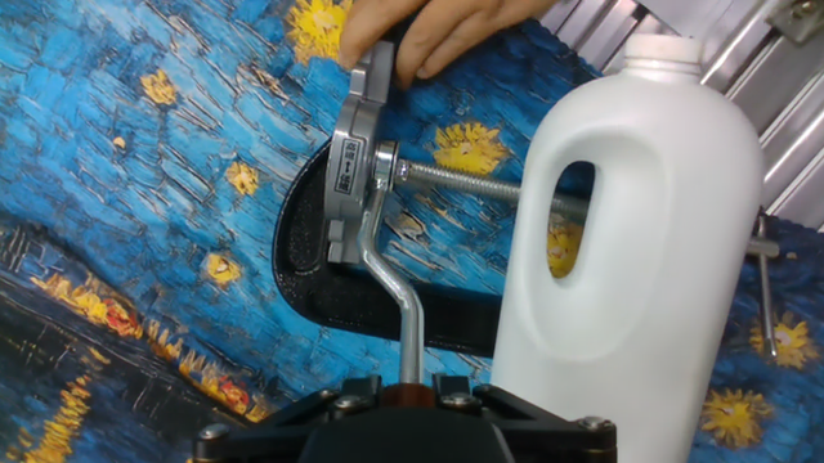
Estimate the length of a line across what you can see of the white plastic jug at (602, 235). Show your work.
Actual size: about 12.0 cm
Edges: (518, 212), (738, 274)
Apparent size = sqrt((738 - 518)^2 + (274 - 212)^2) = 229 px
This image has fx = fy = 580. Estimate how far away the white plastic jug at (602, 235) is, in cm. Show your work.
Distance = focal length * actual size / apparent size = 580 * 12.0 / 229 = 30.4 cm
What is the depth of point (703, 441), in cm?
44.8
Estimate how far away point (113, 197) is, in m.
0.412
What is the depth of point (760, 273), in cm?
40.1
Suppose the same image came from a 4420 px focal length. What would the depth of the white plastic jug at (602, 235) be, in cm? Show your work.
Distance = focal length * actual size / apparent size = 4420 * 12.0 / 229 = 231.6 cm
